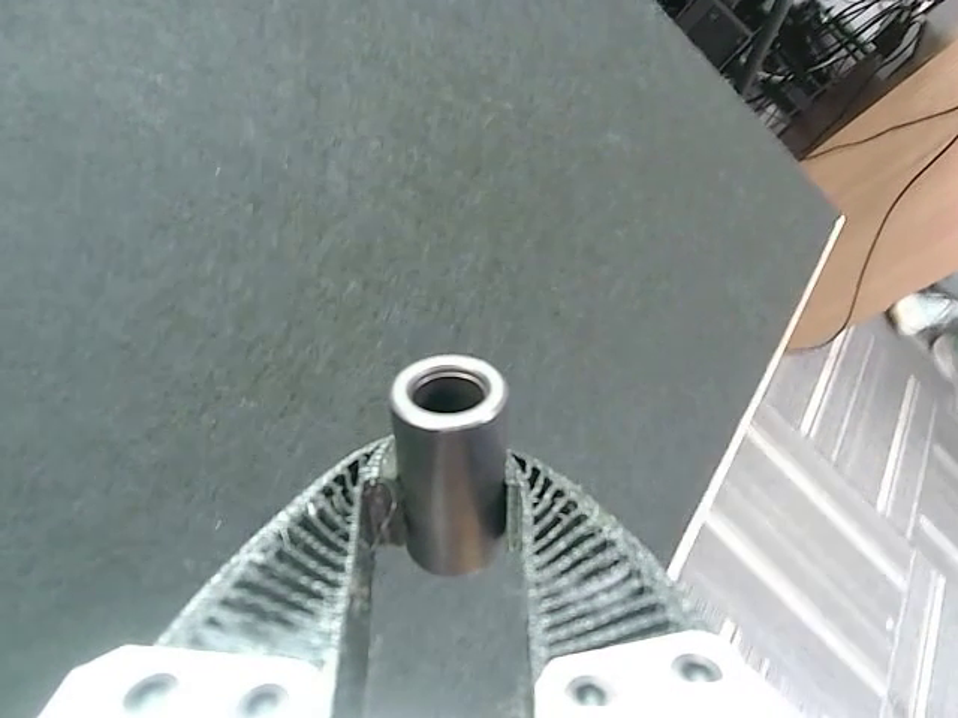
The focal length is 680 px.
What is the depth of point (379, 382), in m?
0.199
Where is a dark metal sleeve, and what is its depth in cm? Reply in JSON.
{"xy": [451, 465], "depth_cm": 10.9}
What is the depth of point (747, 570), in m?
1.280
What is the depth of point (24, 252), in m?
0.168
